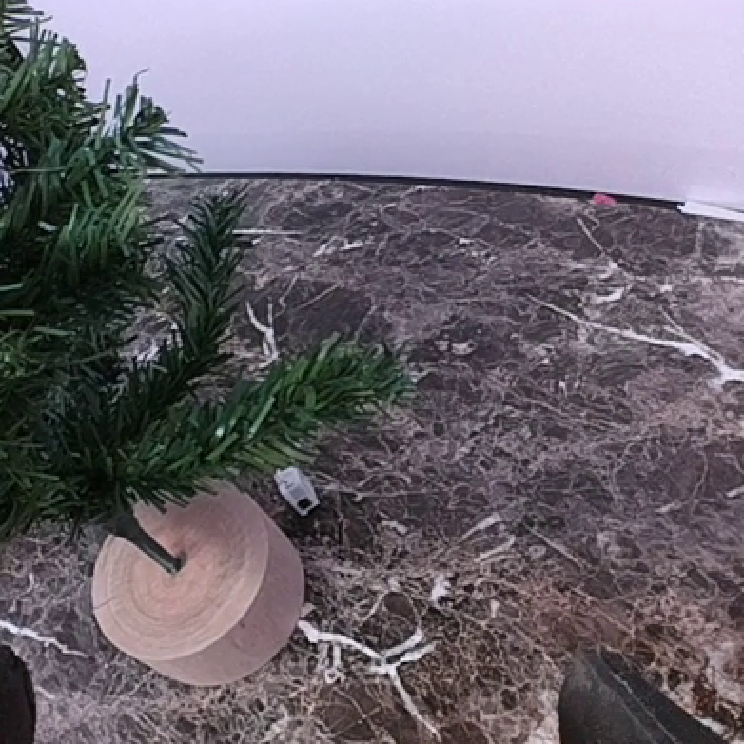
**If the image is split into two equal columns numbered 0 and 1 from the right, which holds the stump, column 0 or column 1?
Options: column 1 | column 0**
column 1

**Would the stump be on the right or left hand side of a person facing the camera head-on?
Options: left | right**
right

